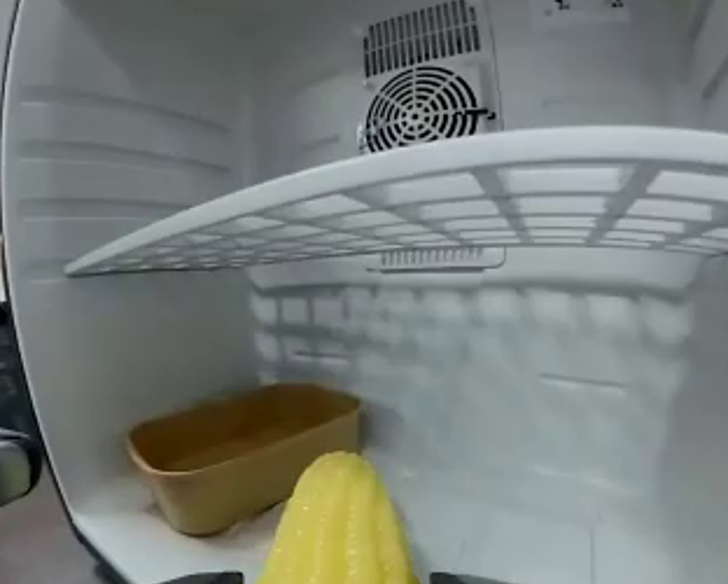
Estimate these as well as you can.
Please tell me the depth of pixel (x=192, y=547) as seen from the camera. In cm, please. Approximately 15.3 centimeters.
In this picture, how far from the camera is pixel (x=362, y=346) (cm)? Approximately 29.5 centimeters.
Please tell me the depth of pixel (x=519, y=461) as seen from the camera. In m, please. Approximately 0.227 meters.
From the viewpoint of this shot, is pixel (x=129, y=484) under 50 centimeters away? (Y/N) Y.
